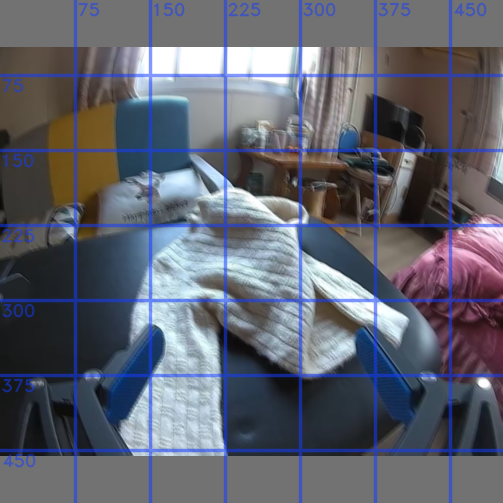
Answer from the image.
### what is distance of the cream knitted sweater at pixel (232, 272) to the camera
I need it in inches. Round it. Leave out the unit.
13

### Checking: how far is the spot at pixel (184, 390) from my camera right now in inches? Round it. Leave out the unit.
9

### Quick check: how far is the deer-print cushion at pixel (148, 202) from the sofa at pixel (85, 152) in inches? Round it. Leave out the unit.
19

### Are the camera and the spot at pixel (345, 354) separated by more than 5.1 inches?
yes

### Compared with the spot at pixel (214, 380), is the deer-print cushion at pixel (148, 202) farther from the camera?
yes

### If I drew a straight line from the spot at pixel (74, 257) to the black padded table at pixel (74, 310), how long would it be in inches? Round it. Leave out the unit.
7

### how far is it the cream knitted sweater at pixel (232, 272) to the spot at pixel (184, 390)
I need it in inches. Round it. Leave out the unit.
7

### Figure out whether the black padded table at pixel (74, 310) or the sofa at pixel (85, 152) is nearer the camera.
black padded table

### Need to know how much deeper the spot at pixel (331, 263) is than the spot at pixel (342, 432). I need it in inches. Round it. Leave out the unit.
11

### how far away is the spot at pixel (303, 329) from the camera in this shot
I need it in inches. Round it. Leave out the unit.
10

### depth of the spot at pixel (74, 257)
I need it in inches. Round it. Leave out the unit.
16

